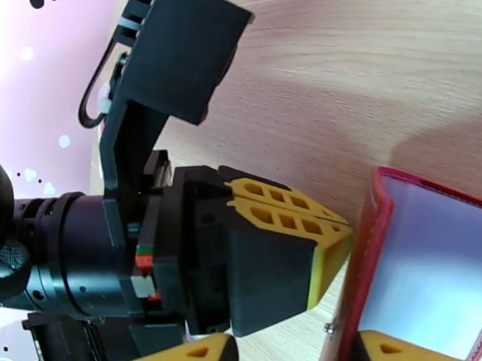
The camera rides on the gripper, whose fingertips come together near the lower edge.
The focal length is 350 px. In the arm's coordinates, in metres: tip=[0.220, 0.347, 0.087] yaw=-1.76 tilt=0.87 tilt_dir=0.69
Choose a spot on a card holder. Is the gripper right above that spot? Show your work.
Card holder: at (440, 256)
Where the gripper would land: (406, 287)
Error right in the image ≈ 0.015 m
Error up in the image ≈ 0.015 m
Image right, in the arm's axes = (cos(yaw), sin(yaw)) = (cos(-1.76), sin(-1.76)) = (-0.188, -0.982)
Image up, in the arm's axes = (-sin(yaw), cos(yaw)) = (0.982, -0.188)
Move = error right × image right + error up × image up = 0.015 × (-0.188, -0.982) + 0.015 × (0.982, -0.188) = (0.012, -0.018) m
New position = tip + move = (0.220, 0.347) + (0.012, -0.018) = (0.232, 0.329) m
Length of the move = √(0.012² + (-0.018)²) = 0.022 m
Lined up (within 0.02 m)? 0.022 ≥ 0.02, so no
